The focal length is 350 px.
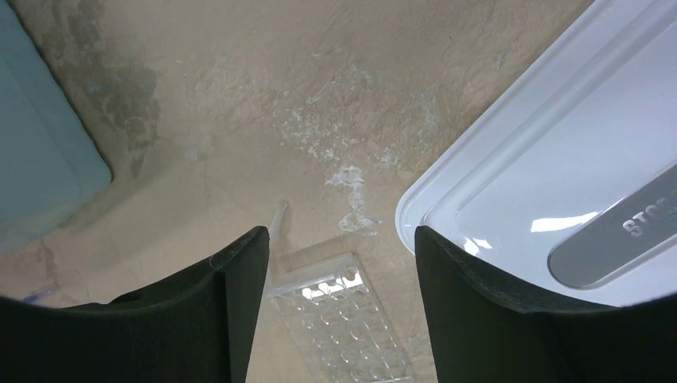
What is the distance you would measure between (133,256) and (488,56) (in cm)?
41.7

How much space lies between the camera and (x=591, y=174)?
200 mm

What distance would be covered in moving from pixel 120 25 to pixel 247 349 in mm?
333

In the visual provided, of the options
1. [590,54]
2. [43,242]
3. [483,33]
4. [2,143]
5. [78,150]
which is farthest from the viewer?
[43,242]

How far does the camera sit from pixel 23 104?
31.7 centimetres

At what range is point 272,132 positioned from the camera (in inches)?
11.33

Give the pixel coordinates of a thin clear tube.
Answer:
(276, 219)

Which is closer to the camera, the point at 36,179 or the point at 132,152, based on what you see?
the point at 36,179

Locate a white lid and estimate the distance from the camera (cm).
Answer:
(559, 176), 20.7 cm

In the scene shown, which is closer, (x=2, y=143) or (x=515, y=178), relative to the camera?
(x=515, y=178)

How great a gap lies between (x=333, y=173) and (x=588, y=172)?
171 millimetres

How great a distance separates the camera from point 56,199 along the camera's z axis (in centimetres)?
31.9

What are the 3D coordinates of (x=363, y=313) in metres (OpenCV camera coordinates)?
(0.016, 0.103, 0.305)

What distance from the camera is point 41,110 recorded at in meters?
0.33

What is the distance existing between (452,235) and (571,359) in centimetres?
19.5

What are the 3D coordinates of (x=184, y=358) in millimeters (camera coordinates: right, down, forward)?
(-33, 33, 71)

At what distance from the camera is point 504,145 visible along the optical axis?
214mm

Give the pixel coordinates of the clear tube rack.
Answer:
(343, 320)

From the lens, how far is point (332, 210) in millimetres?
288

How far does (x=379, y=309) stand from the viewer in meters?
0.30
